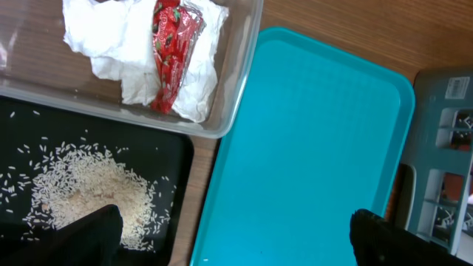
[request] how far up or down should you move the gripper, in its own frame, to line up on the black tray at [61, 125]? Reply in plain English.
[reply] The TCP, moving up or down in gripper coordinates to center on the black tray at [61, 125], needs to go 48 mm down.
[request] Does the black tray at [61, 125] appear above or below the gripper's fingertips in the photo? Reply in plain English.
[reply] The black tray at [61, 125] appears above the gripper's fingertips in the photo.
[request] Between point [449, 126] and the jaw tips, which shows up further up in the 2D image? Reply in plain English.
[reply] In the 2D image, point [449, 126] appears further up.
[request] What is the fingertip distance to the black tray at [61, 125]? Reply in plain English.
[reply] Measured at the fingertips, my distance to the black tray at [61, 125] is 297 mm.
